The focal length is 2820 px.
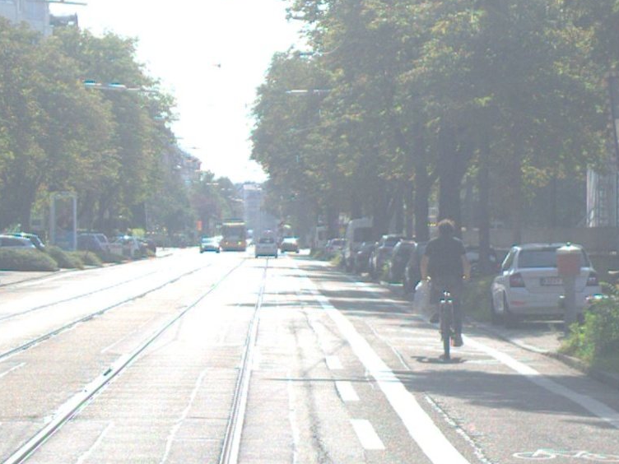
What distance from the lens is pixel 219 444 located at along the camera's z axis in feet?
65.9

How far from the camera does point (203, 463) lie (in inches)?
735

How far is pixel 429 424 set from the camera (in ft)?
74.2

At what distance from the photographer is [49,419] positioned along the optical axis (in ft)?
74.4

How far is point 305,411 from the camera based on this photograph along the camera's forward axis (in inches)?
949

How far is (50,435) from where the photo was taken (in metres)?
20.8

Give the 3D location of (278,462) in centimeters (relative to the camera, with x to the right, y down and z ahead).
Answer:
(-21, 152, 1863)

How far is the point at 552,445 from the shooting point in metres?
20.6

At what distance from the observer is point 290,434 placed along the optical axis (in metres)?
21.1

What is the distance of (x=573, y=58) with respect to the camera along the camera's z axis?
5394cm
